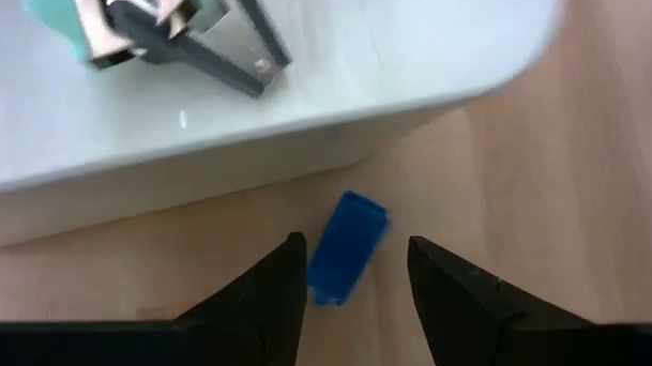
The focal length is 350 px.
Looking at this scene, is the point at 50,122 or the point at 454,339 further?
the point at 50,122

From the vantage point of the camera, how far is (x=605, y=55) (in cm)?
20.8

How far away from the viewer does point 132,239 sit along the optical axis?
0.15 meters

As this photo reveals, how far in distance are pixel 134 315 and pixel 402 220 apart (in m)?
0.12

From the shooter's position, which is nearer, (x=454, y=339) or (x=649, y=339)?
(x=649, y=339)

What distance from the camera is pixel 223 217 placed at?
15.4 cm

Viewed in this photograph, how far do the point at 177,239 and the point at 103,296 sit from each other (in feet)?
0.12

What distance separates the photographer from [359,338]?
6.10 inches

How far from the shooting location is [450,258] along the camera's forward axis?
0.09 metres

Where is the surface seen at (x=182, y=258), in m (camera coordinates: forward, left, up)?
(0.150, 0.062, -0.033)

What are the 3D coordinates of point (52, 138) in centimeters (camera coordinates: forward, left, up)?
(14.9, 11.8, 1.9)

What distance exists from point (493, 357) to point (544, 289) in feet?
0.47

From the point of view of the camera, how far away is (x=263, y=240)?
155 millimetres

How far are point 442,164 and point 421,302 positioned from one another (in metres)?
0.10

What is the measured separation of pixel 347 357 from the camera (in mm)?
153

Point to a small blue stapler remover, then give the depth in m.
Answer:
[346,247], 0.137 m

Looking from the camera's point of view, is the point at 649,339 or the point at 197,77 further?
the point at 197,77

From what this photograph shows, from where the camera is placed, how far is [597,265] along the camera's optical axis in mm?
181
